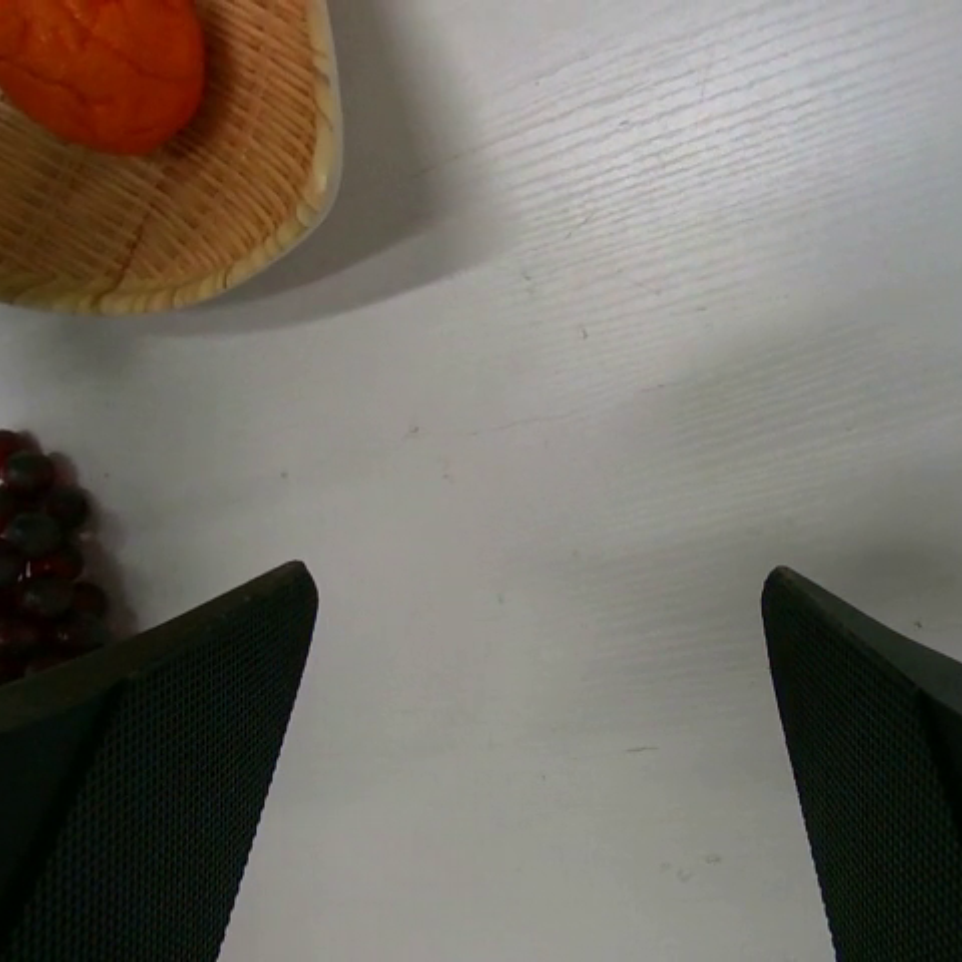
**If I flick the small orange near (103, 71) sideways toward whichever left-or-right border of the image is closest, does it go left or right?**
left

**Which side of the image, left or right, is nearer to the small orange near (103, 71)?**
left

